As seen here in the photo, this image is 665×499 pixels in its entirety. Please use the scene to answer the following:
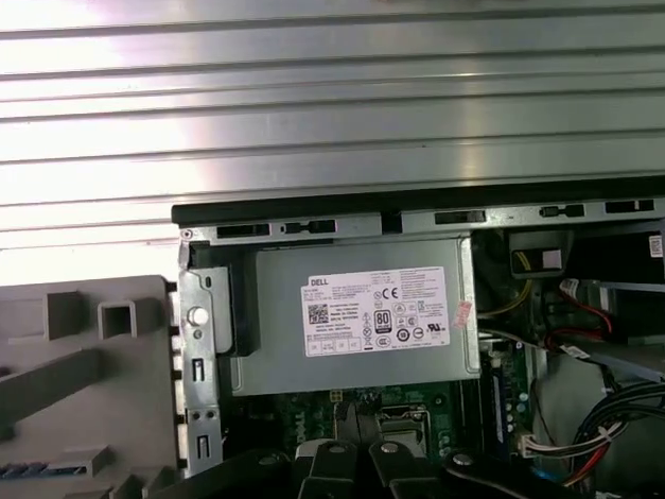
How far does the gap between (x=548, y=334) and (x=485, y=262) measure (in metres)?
0.080

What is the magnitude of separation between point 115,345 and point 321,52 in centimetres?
32.5

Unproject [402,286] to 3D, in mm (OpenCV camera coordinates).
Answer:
(37, 20, 224)

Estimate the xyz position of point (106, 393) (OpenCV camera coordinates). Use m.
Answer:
(-0.200, 0.127, 0.365)

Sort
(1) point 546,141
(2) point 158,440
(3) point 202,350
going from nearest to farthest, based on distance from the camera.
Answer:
(3) point 202,350
(2) point 158,440
(1) point 546,141

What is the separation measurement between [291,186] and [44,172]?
0.741 feet

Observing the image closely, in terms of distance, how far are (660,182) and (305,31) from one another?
309 millimetres

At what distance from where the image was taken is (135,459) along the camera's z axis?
0.363m

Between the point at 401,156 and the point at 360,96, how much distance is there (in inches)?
2.67

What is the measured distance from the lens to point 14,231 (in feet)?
1.230

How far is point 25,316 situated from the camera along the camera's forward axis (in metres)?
0.366

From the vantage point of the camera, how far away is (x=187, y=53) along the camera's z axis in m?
0.386

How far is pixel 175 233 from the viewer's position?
1.243 ft

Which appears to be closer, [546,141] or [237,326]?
[237,326]

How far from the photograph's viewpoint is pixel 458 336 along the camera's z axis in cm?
22.5

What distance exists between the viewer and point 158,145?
0.382 metres

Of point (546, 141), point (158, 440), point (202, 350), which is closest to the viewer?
point (202, 350)

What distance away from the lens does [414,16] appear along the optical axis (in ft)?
1.289

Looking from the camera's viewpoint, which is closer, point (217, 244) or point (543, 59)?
point (217, 244)

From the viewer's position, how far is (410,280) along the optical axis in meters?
0.225

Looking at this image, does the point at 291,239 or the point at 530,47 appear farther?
the point at 530,47

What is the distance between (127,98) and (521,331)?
0.411 meters

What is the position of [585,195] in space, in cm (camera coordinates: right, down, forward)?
(13.3, -2.8, 22.0)
